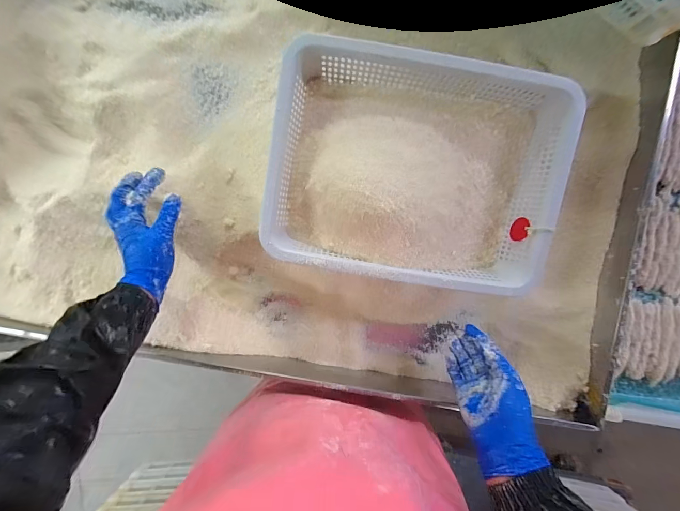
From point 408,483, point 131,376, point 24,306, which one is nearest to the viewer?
point 408,483

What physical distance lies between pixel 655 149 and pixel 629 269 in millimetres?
161

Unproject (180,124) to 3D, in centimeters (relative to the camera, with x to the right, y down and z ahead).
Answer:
(-25.4, -20.8, 51.1)

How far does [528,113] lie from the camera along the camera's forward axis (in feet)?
1.44

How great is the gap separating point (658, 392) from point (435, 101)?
56.5 centimetres

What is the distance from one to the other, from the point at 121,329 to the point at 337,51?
41.4 cm

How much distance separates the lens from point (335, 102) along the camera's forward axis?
17.21 inches

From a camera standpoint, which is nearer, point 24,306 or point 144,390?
point 24,306

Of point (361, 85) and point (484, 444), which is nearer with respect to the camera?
point (484, 444)

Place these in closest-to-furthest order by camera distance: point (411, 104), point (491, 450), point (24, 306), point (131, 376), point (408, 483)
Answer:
point (408, 483) → point (491, 450) → point (411, 104) → point (24, 306) → point (131, 376)

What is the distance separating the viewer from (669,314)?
0.49 metres

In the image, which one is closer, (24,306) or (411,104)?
(411,104)

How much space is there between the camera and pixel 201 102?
0.52 meters

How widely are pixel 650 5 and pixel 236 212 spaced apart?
1.921 feet

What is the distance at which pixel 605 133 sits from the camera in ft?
1.56

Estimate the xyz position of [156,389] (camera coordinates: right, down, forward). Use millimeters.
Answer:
(-747, 543, 1309)

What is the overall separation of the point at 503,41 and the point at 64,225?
719 mm

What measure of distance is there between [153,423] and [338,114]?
1.43m

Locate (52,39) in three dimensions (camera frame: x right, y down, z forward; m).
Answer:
(-0.439, -0.331, 0.492)

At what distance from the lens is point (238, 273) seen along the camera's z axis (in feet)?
1.73

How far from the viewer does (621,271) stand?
444mm

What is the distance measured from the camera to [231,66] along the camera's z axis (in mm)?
520

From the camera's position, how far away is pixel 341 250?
438mm
